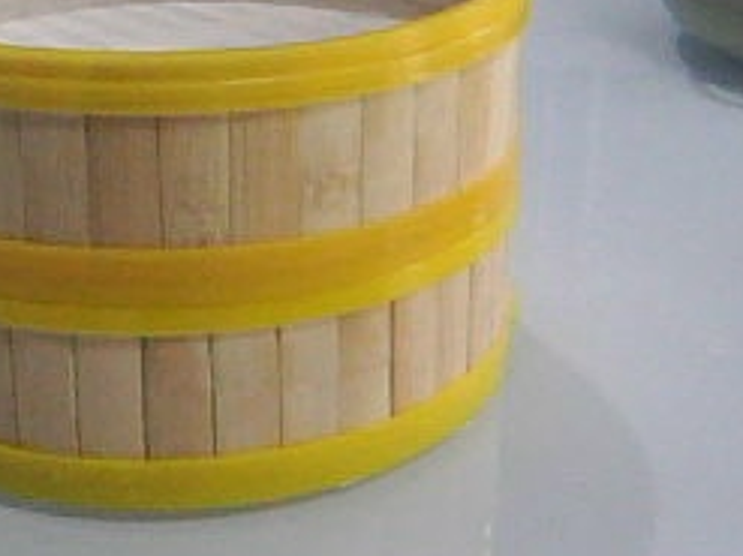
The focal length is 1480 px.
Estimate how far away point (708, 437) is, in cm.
44.3
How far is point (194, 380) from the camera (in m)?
0.387
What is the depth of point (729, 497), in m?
0.413
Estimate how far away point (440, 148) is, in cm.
39.8
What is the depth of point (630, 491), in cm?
41.5
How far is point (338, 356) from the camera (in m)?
0.397
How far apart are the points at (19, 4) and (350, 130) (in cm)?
20.5
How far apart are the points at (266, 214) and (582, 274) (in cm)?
20.5
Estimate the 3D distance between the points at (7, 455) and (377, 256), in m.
0.113
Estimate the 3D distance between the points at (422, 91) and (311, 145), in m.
0.035
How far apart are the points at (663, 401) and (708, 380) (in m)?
0.023
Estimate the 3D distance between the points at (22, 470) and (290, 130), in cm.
11.9
